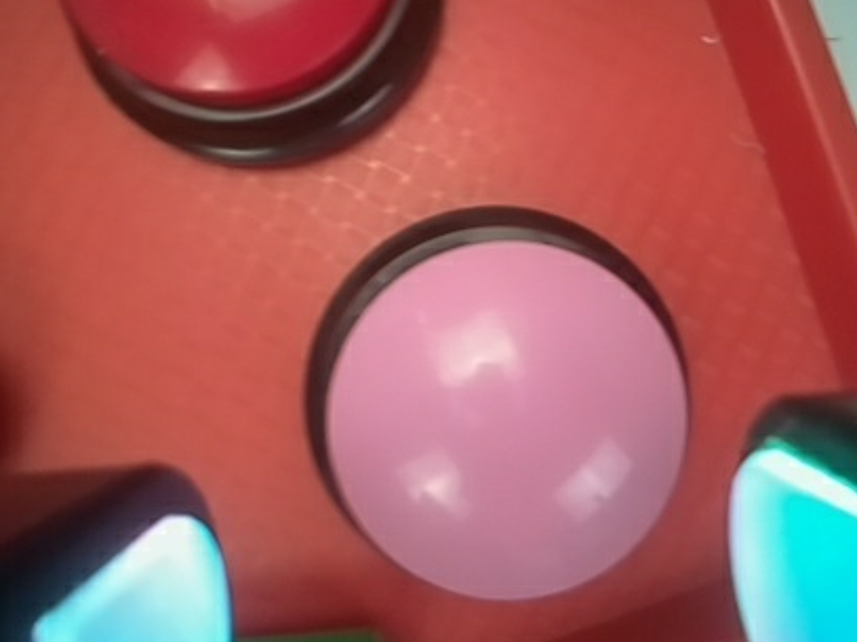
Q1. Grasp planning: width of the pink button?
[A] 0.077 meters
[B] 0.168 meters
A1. [A]

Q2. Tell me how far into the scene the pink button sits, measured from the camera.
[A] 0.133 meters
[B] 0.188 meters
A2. [A]

